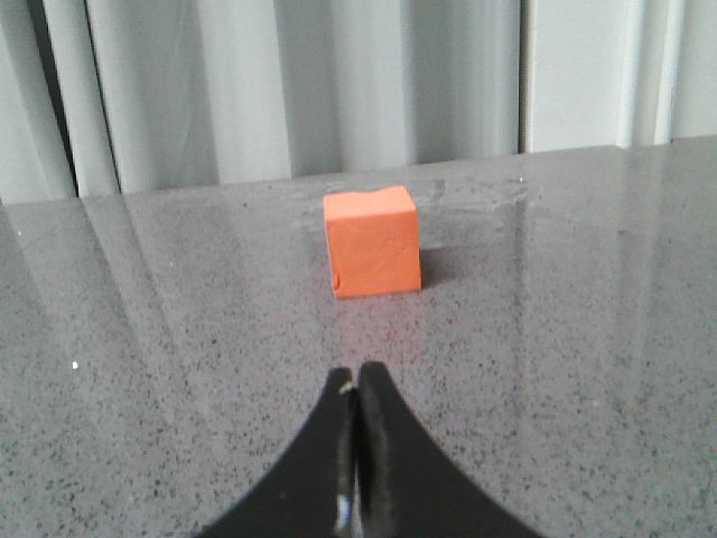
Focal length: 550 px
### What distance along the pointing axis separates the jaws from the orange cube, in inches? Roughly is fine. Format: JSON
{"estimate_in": 9}

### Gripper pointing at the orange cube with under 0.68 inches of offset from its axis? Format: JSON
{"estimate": false}

